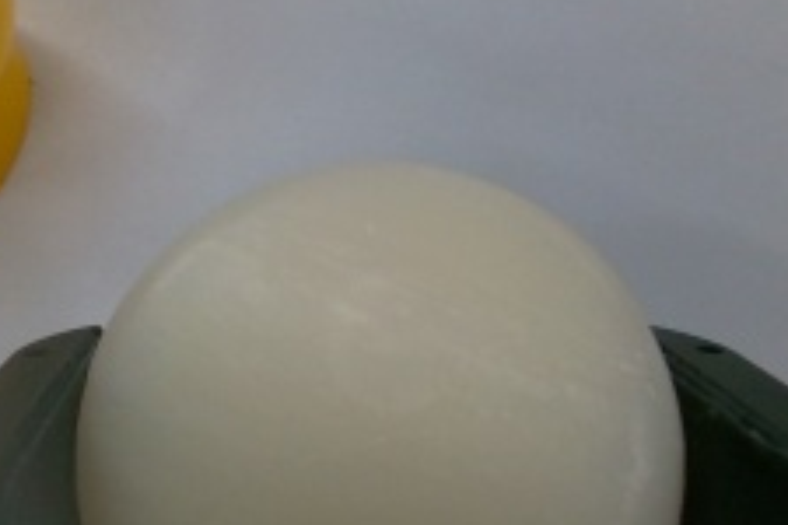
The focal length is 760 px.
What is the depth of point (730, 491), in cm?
7.6
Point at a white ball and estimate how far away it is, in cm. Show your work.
Location: (383, 446)
Edges: (82, 456), (681, 456)
Size in pixels = 681 - 82 = 599 px
Physical size ≈ 6.2 cm
Depth = focal length · physical size / size in pixels = 760 · 6.2 / 599 = 7.9 cm
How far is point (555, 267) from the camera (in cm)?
7.8
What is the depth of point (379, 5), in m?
0.183
